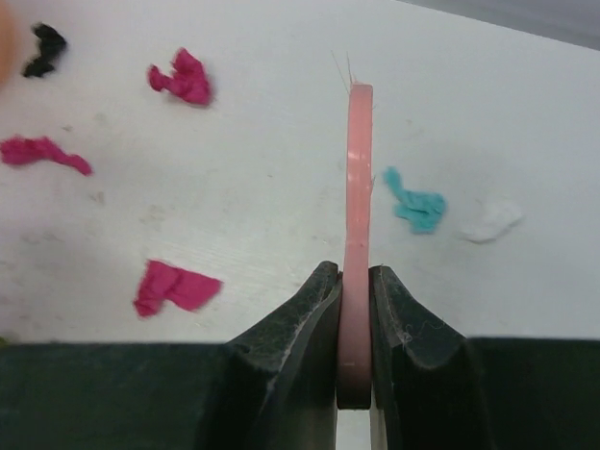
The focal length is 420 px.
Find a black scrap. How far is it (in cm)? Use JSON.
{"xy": [52, 43], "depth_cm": 48.4}
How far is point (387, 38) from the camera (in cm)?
52.3
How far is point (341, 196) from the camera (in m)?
0.46
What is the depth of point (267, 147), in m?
0.48
